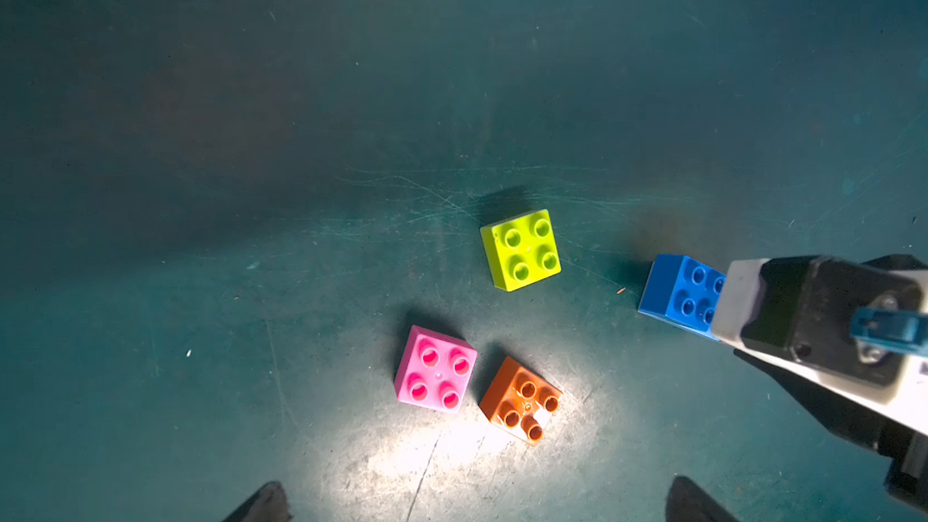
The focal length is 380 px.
Q: Is the orange studded plastic brick at (521, 399) more than 2 cm in width? Write 1 for yes and 0 for no.
A: 1
Q: Please determine how far apart the lime-green studded plastic brick at (521, 250) and the dark green table mat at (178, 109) are. I need it in cm.
A: 15.7
